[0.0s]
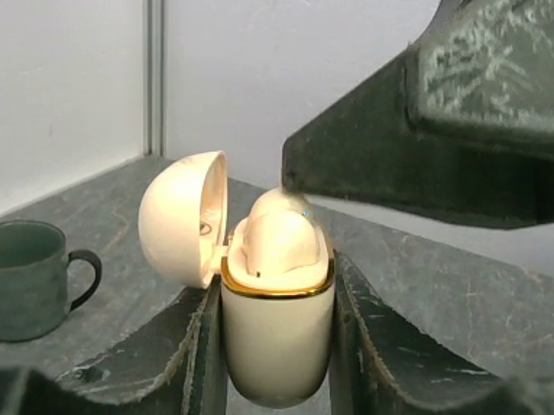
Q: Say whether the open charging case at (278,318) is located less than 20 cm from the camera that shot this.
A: Yes
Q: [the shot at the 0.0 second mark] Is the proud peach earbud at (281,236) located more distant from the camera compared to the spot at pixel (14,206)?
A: No
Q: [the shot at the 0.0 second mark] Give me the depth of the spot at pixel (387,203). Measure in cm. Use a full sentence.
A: The spot at pixel (387,203) sits 13.7 cm from the camera.
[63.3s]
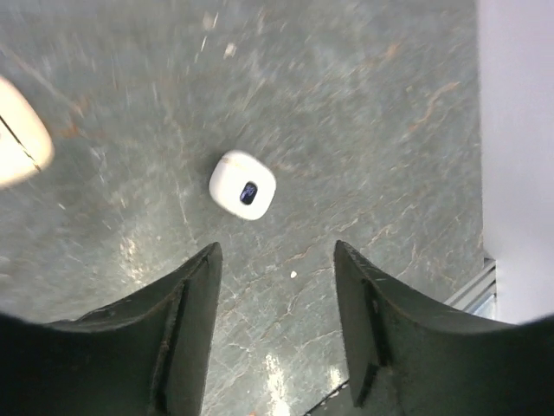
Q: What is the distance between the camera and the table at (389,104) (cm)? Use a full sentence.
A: The depth at the table at (389,104) is 40.9 cm.
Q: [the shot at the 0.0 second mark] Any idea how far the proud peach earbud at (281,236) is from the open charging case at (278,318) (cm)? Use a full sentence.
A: The proud peach earbud at (281,236) and the open charging case at (278,318) are 1.6 cm apart.
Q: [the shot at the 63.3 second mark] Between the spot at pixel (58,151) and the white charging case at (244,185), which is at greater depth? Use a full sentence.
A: When the spot at pixel (58,151) and the white charging case at (244,185) are compared by camera distance, the farther is the white charging case at (244,185).
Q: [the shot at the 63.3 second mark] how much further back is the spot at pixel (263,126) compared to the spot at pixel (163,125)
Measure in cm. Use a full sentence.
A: Subtracting the depth of the spot at pixel (163,125) from that of the spot at pixel (263,126) gives 5.5 cm.
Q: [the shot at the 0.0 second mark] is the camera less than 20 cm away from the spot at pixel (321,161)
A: Yes
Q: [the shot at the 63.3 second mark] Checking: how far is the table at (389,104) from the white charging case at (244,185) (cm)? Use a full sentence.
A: Taking depth into account, the table at (389,104) and the white charging case at (244,185) are 24.8 cm apart.
